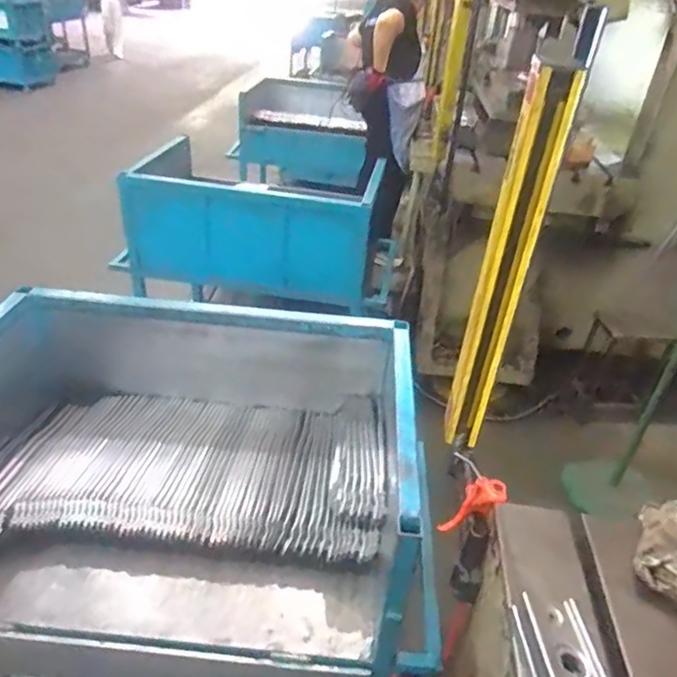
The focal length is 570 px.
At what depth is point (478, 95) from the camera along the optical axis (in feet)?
8.636

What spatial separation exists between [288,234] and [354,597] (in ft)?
4.860

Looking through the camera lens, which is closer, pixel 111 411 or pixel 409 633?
pixel 409 633

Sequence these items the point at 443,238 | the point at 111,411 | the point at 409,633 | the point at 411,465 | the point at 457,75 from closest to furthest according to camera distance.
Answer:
1. the point at 411,465
2. the point at 409,633
3. the point at 111,411
4. the point at 457,75
5. the point at 443,238

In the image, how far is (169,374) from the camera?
62.01 inches

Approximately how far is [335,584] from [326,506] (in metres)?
0.166

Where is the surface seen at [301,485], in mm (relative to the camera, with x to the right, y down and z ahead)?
(-87, 347, 1331)

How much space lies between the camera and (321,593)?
1.222 metres

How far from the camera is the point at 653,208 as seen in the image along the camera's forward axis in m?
2.465

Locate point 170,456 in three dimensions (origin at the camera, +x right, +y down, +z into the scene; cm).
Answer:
(-40.9, 28.8, 137.4)

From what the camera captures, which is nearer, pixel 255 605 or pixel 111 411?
pixel 255 605

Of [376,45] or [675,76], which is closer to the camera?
[675,76]

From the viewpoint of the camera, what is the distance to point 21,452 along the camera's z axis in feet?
4.484

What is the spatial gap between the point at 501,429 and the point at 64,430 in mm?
1968

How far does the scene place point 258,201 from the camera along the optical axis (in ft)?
7.383

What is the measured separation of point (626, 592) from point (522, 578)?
19.2cm

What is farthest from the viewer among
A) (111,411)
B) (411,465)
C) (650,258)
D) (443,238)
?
(443,238)

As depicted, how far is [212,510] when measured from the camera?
1267 millimetres

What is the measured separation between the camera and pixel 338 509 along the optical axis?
122.1 cm

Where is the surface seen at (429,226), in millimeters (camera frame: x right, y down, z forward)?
(432, -531, 2673)

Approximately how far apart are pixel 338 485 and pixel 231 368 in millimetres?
491

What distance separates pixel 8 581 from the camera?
1.186 metres

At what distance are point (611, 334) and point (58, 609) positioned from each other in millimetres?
2425
